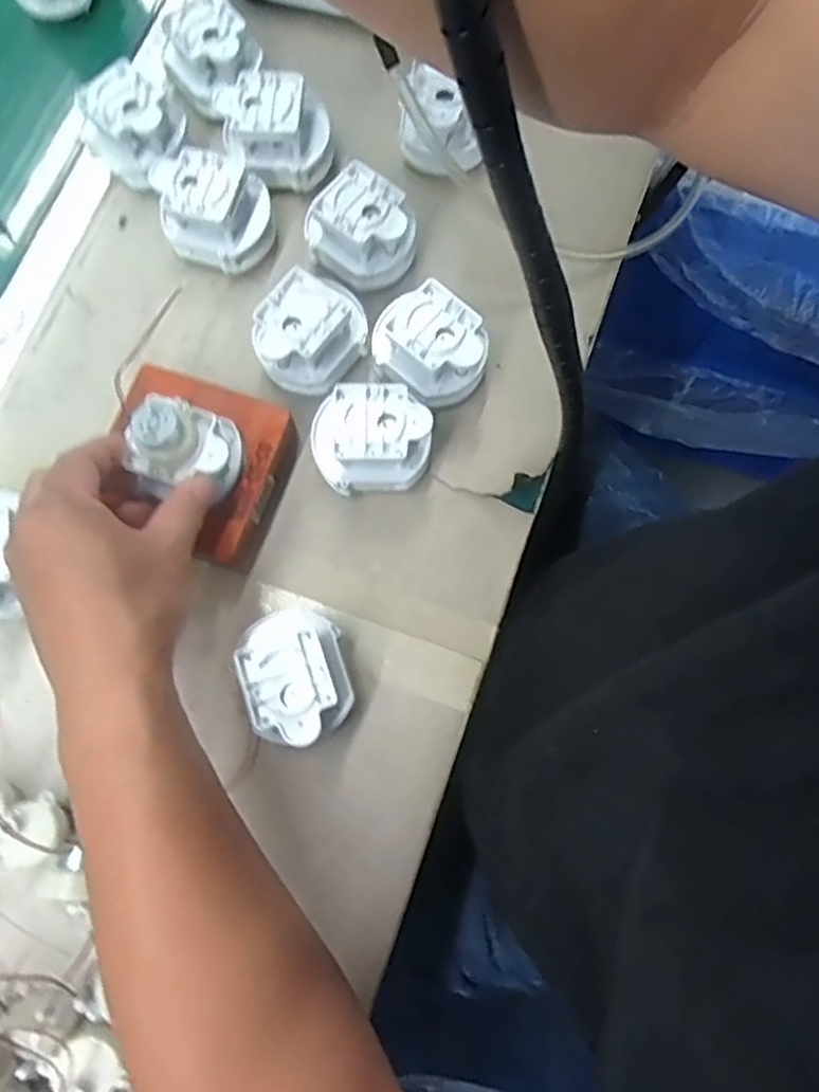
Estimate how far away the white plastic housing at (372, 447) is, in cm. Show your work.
Opposite edges: (310, 438), (432, 438)
Real size ≈ 7.4 cm
Size in pixels = 432 - 310 = 122 px
Focal length ≈ 660 px
Depth = focal length × real size / size in pixels = 660 × 7.4 / 122 = 40.0 cm
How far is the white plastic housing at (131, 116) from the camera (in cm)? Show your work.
Opposite edges: (87, 84), (174, 156)
Real size ≈ 7.6 cm
Size in pixels = √((174 - 87)² + (156 - 84)²) = 113 px
Depth = focal length × real size / size in pixels = 660 × 7.6 / 113 = 44.4 cm
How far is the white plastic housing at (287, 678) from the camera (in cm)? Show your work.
Opposite edges: (294, 608), (294, 749)
Real size ≈ 7.9 cm
Size in pixels = 749 - 608 = 141 px
Depth = focal length × real size / size in pixels = 660 × 7.9 / 141 = 37.0 cm
